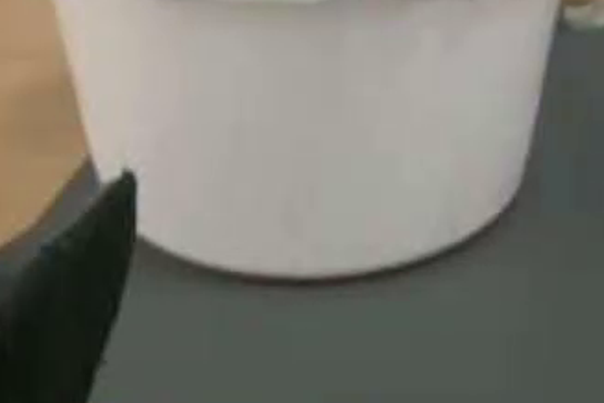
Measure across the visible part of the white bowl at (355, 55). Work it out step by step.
Actual span ≈ 18.6 cm
Edges: (67, 55), (545, 55)
Span in pixels = 545 - 67 = 478 px
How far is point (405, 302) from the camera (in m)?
0.35
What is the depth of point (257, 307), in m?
0.35
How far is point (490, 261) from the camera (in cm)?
37.2
